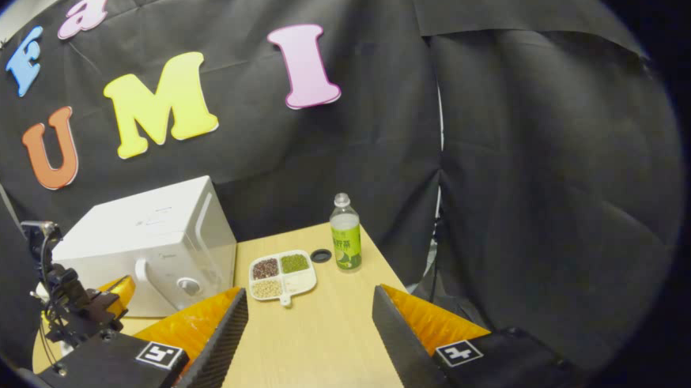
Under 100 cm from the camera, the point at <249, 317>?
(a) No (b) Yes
b

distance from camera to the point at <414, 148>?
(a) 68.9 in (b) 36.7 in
b

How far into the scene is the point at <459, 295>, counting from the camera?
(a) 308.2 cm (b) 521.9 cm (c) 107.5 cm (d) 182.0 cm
c

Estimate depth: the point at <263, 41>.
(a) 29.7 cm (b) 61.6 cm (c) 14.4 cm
b

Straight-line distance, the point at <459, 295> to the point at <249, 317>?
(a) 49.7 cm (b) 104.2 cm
b

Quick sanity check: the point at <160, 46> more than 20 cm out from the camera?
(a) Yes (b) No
a

